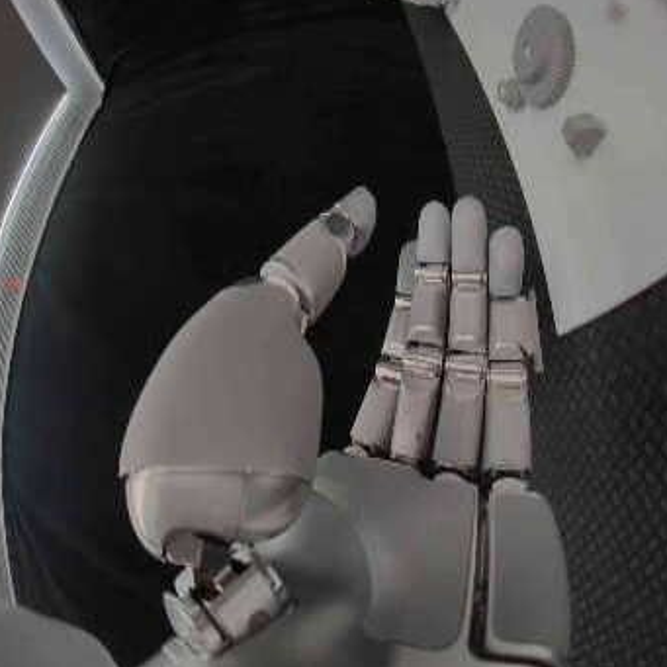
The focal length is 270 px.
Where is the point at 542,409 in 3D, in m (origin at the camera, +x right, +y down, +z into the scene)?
(0.176, 0.056, 0.183)

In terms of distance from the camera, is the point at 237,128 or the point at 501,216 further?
the point at 237,128

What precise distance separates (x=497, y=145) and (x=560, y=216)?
0.120 meters

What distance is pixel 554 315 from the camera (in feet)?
0.508

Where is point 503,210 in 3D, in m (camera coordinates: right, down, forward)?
(0.174, -0.097, 0.226)

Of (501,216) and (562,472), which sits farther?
(501,216)

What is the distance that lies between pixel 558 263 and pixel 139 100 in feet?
6.272

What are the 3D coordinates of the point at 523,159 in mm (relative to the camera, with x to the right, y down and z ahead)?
(161, -114, 171)

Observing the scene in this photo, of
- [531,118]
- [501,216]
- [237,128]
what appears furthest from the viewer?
[237,128]

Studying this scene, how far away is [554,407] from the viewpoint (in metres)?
0.167

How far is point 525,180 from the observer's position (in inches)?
6.83

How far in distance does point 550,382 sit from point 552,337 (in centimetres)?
3.0

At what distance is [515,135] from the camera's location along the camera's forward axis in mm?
175

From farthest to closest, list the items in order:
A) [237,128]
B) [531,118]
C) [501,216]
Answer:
1. [237,128]
2. [501,216]
3. [531,118]

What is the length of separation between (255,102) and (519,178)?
1.134m

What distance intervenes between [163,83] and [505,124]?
1786mm

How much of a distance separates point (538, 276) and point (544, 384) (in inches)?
2.85

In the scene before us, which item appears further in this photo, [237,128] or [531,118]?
[237,128]

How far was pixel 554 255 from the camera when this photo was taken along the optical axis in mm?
151

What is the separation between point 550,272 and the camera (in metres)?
0.157

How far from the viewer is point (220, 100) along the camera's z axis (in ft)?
3.177

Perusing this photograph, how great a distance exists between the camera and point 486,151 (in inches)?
9.58

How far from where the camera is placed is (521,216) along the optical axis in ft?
0.639
